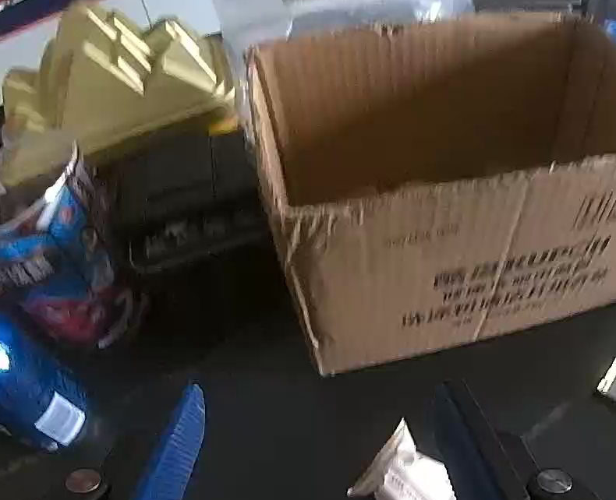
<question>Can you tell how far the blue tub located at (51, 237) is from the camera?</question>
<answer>24.9cm</answer>
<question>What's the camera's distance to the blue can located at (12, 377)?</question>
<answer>22.8cm</answer>
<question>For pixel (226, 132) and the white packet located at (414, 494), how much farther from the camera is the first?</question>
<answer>11.6cm</answer>
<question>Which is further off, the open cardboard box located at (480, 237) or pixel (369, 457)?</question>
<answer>pixel (369, 457)</answer>
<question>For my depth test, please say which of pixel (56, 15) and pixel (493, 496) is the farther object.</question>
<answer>pixel (56, 15)</answer>
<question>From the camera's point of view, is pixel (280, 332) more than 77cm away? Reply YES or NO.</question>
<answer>NO</answer>
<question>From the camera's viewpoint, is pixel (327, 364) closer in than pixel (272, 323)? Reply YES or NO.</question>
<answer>YES</answer>
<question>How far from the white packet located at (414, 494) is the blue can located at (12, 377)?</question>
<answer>23.1cm</answer>
